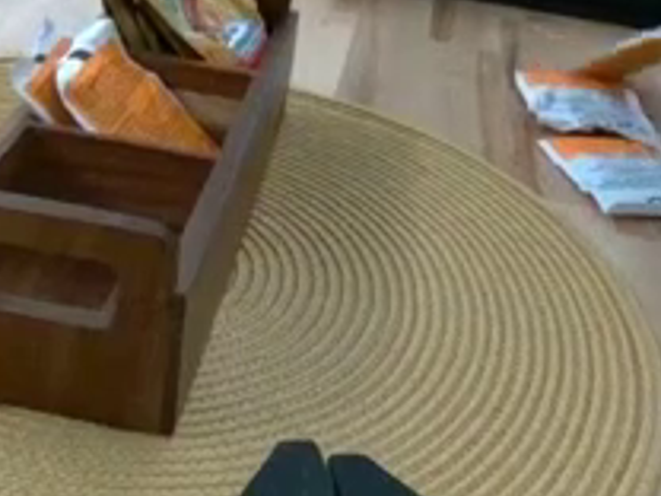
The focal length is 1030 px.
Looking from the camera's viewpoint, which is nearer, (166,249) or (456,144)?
(166,249)

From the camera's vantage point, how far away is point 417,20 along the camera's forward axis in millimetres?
642

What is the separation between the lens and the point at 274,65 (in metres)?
0.40

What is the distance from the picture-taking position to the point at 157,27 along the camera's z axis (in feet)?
1.32

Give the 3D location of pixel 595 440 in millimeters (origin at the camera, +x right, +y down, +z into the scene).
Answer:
(80, 59, 319)

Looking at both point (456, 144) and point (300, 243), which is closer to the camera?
point (300, 243)

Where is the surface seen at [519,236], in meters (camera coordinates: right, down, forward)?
(0.075, -0.004, 0.423)

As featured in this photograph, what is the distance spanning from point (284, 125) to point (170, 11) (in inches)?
3.61

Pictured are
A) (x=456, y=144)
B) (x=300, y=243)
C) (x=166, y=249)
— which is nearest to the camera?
(x=166, y=249)

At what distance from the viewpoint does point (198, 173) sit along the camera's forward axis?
336 mm

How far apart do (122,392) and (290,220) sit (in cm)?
14.0

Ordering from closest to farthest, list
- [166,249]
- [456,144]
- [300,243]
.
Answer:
[166,249] → [300,243] → [456,144]

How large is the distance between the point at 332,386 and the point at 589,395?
8.5 cm

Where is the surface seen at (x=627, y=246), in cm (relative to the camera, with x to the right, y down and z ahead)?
(12.0, 0.0, 43.3)

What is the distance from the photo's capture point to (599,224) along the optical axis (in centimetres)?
44.7

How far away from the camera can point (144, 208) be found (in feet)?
1.11

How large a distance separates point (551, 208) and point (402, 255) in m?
0.09

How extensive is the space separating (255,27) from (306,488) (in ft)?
1.21

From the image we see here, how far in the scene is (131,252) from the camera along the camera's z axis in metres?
0.26

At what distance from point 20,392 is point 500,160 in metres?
0.27

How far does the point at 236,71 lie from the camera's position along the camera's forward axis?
1.316ft

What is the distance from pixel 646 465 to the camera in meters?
0.31
